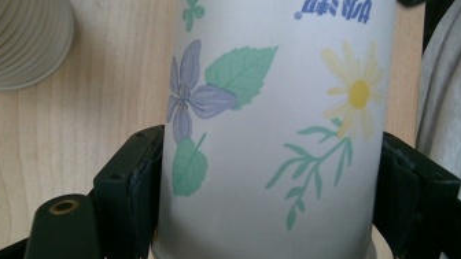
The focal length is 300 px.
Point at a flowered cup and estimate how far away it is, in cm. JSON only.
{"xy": [280, 63], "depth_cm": 5.2}
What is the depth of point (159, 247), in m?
0.069
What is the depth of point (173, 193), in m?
0.063
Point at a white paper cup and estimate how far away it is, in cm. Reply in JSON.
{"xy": [3, 48], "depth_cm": 12.1}
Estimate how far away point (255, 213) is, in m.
0.055
